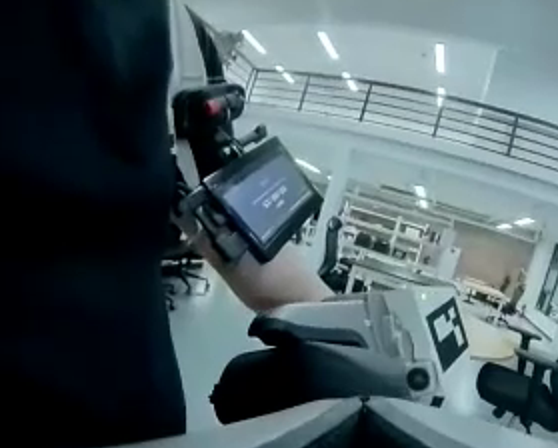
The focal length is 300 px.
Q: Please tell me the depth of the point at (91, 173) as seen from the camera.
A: about 166 mm
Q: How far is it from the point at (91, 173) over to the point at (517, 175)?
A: about 4823 mm
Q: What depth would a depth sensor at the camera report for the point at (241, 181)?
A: about 278 mm
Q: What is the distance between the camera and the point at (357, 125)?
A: about 4727 mm
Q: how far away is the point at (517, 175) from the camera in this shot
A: about 3460 mm
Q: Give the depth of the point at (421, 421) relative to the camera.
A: about 72 mm
